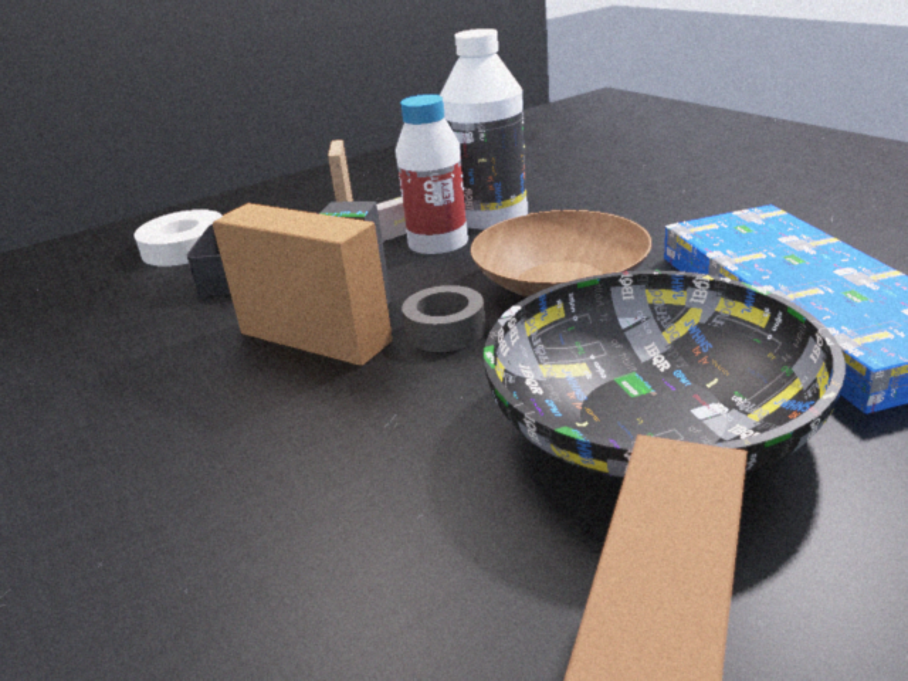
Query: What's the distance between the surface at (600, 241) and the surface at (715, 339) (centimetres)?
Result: ~14.8 cm
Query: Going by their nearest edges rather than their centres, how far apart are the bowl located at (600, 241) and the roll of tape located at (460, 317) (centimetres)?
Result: ~1.3 cm
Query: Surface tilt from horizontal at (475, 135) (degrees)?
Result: ~90°
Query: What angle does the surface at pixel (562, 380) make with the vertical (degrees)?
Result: ~66°
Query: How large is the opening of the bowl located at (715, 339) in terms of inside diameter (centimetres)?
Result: ~15.2 cm
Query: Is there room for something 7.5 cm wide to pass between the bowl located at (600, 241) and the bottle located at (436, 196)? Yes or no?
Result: no
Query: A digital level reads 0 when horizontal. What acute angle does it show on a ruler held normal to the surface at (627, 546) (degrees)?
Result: ~90°
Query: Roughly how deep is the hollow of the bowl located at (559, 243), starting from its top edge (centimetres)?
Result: ~2.7 cm
